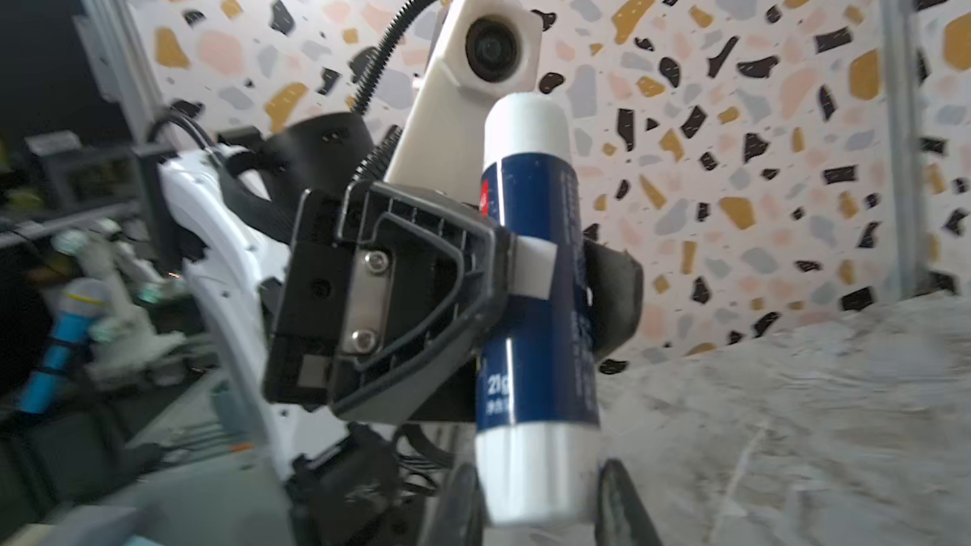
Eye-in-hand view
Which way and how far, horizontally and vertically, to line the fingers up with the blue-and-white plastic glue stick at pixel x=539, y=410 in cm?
0.1 cm right, 1.5 cm up
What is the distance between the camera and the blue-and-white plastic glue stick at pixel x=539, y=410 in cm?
approximately 9.0 cm
